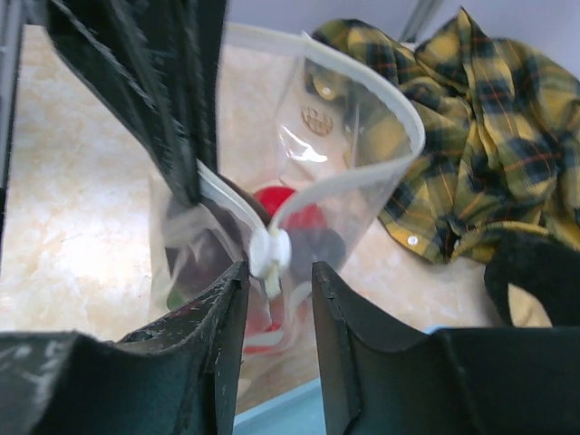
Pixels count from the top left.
Quick check: how far is the spot at pixel 565,208 from the spot at pixel 117,18 (cm)? No need to be exact.
about 60 centimeters

Compute the depth of the spot at pixel 9,173 in camera coordinates. I need it in cm. No need to be exact.
about 38 centimeters

need distance the spot at pixel 180,117 to the spot at pixel 9,173
I need it in cm. No need to be exact.
about 38 centimeters

When you look at this photo, can you tell me which of the two, the spot at pixel 180,117 or the spot at pixel 494,45, is positioned farther away from the camera that took it?
the spot at pixel 494,45

which of the spot at pixel 117,18 and the spot at pixel 561,304 does the camera see from farther away
the spot at pixel 561,304

Could you work out the distance between the spot at pixel 561,304 and the spot at pixel 494,45 (cm)? No need to be exact.
about 45 centimeters

